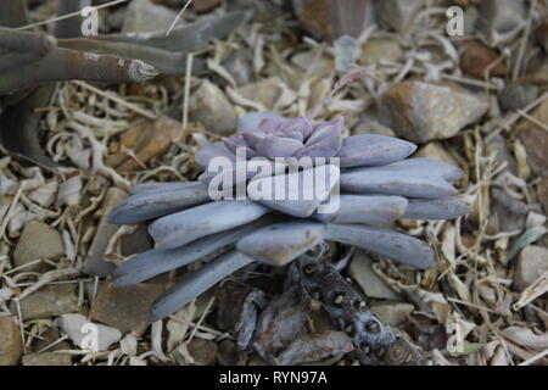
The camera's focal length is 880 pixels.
Query: checking depth order, the thick fleshy leaf at (182,254) or the rock at (429,110) nearer the camera? Answer in a sentence.
Result: The thick fleshy leaf at (182,254) and the rock at (429,110) differ in depth, and the closer of them is the thick fleshy leaf.
Query: If I'm looking through this camera, how far away is the point at (351,212)? Answer in a sentence.
Result: The z-distance from the camera to the point at (351,212) is 0.331 m.
Query: Tell me the distance from the viewpoint to the lilac succulent rosette at (288,219). Answer in a sentence.
Result: Seen from the camera, the lilac succulent rosette at (288,219) lies at a depth of 0.347 m.
Query: Would you say the point at (78,237) is behind the point at (473,37), depth-wise, from the camera's view?
Result: No.
Query: Say the depth of the point at (392,104). Answer in a sentence.
Result: The camera sees the point at (392,104) at a depth of 0.443 m.
Query: Could you tell me how far apart the rock at (429,110) and the thick fleshy leaf at (182,254) really are? Answer in a sentence.
Result: As the crow flies, the rock at (429,110) to the thick fleshy leaf at (182,254) is 0.156 m.
